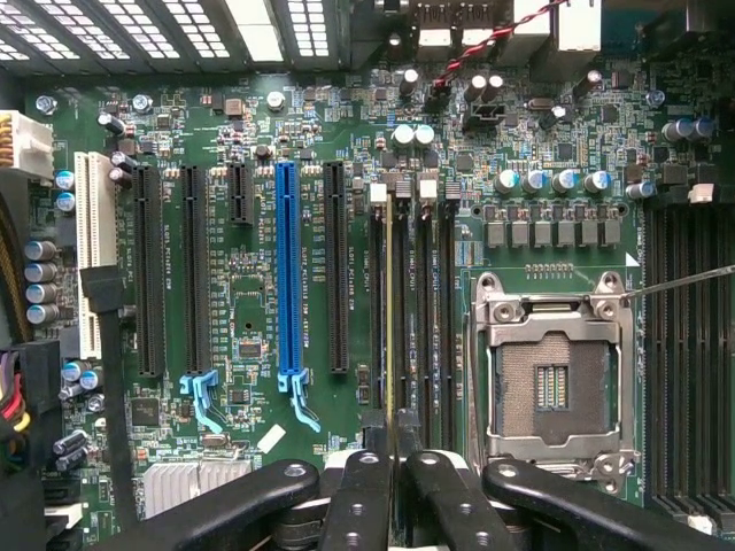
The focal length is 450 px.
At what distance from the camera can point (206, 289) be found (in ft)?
0.652

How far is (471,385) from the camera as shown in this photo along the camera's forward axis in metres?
0.203

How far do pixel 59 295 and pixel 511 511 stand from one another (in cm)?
20.2

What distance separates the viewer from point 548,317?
20.0 cm

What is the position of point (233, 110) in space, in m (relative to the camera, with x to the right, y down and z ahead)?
(-0.059, -0.076, 0.199)

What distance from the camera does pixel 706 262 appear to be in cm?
20.4

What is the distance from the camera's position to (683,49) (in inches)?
7.72

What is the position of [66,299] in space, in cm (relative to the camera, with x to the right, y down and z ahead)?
(-13.4, 0.8, 20.0)

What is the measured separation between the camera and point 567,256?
0.204 metres

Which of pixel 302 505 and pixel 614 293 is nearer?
pixel 302 505

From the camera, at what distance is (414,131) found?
201 mm

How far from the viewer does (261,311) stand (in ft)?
0.663

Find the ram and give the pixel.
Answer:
(391, 321)

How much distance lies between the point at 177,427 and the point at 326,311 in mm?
85

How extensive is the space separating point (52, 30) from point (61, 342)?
0.412 ft

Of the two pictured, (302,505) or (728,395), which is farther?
(728,395)

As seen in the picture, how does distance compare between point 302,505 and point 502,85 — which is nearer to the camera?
point 302,505

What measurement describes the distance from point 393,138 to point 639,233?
0.120 m

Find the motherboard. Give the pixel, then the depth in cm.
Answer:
(253, 287), 20.2 cm

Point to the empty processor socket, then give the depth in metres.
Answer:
[551,372], 0.203 metres
